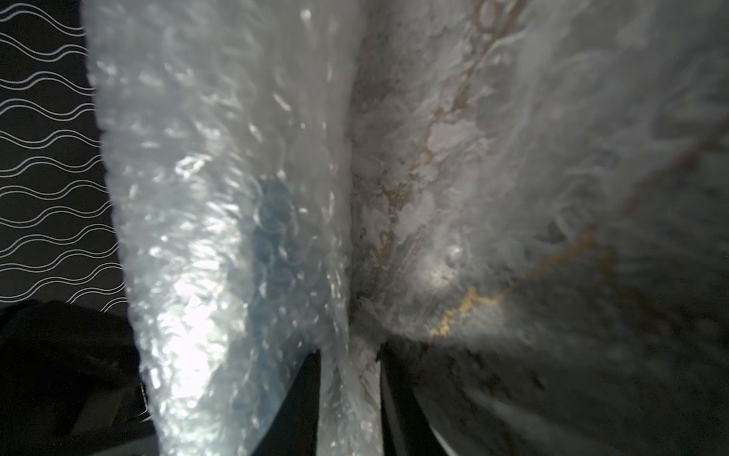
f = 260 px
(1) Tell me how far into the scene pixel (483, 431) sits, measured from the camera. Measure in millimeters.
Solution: Its depth is about 71 millimeters.
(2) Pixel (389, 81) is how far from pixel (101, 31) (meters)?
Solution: They're about 0.071 meters apart.
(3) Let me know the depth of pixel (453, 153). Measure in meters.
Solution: 0.063 meters or so.
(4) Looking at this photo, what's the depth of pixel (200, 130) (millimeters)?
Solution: I'd say 63 millimeters.
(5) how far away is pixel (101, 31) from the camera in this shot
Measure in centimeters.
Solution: 6.1 centimeters.
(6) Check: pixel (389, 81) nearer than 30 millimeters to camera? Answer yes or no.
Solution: no
